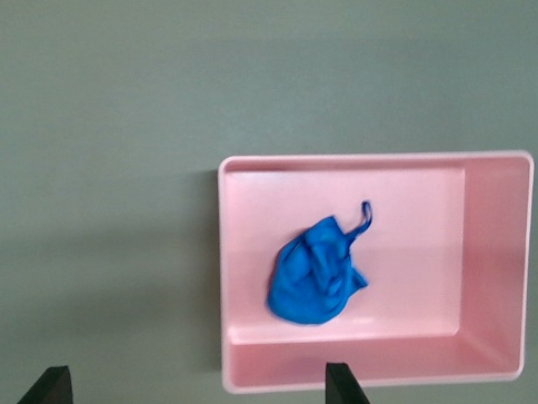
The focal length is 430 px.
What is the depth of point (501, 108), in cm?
51.6
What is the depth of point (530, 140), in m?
0.52
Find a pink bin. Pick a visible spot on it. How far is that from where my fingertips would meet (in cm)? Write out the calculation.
Where the fingertips would meet: pixel (199, 372), depth: about 16.4 cm
Pink bin: pixel (438, 316), depth: about 54.5 cm
Forward = object depth - fingertip depth = 54.5 - 16.4 = 38.1 cm
Right of the fingertips: about 28.0 cm
Down from the fingertips: about 6.9 cm
Distance = sqrt(forward^2 + right^2 + down^2) = sqrt(38.1^2 + 28.0^2 + 6.9^2) = 47.8 cm
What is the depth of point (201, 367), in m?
0.54
